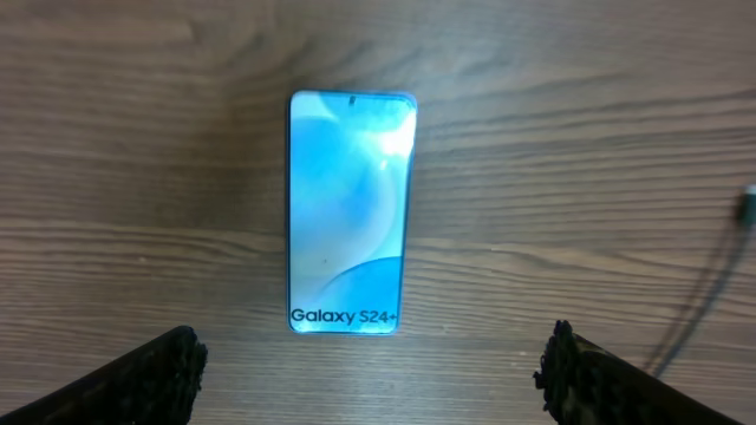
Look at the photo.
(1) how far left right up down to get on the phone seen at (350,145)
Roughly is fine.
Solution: 17 millimetres to the left, 7 millimetres up.
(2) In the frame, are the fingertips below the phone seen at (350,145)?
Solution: Yes.
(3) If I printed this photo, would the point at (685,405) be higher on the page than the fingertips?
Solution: No.
